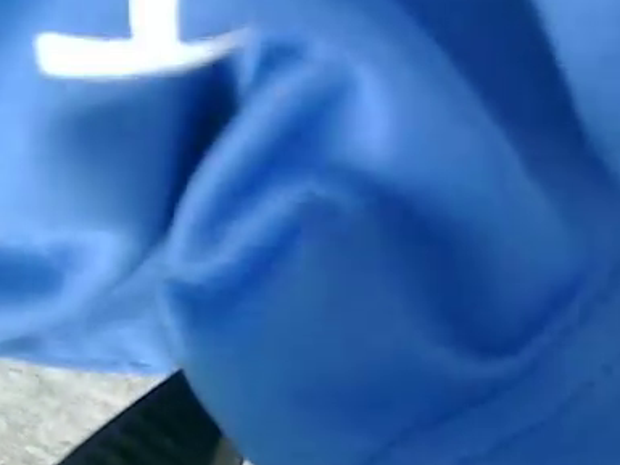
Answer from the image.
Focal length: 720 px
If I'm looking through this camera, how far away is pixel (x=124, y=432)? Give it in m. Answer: roughly 0.102 m
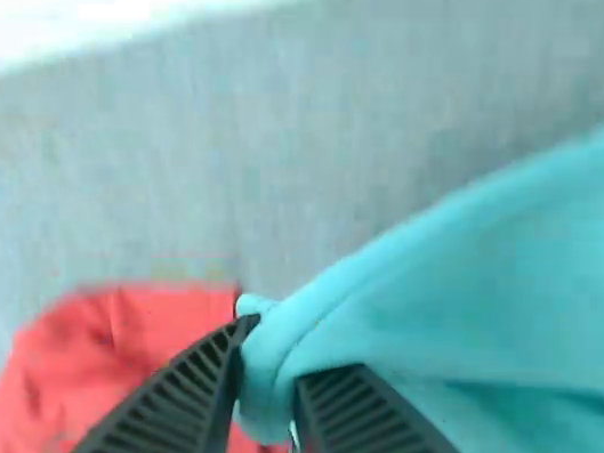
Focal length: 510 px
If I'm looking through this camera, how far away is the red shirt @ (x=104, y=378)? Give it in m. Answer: roughly 0.309 m
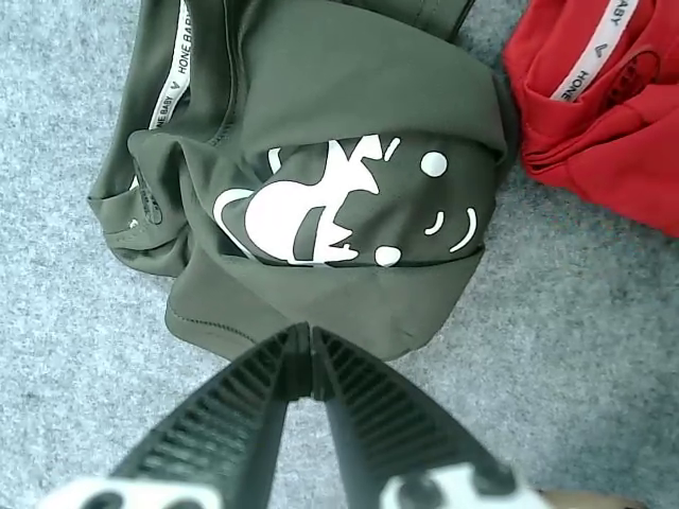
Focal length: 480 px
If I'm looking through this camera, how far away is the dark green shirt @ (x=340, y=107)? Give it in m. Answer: roughly 0.188 m
